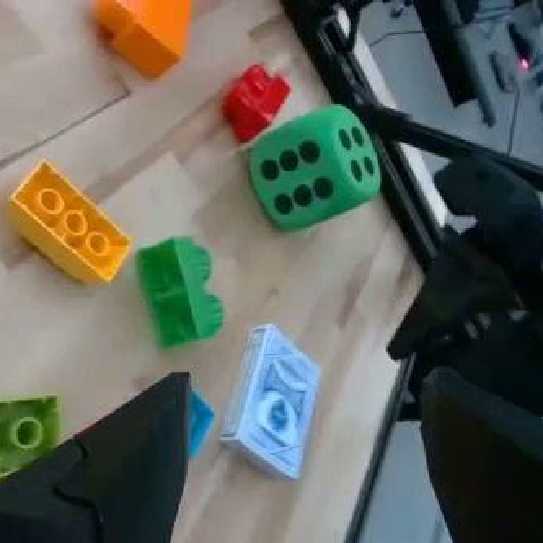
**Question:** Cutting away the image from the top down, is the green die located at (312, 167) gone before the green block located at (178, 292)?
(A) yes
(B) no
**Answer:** A

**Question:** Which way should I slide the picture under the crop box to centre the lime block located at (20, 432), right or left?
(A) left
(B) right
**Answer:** B

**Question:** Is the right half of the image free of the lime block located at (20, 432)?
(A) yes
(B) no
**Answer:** A

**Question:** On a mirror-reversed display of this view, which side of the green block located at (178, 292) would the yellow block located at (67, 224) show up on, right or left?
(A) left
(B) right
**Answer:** B

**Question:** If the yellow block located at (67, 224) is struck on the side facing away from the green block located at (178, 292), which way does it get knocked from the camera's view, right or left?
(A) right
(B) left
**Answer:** A

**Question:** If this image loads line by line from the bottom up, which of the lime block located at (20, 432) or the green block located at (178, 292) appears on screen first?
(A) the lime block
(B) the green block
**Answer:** A

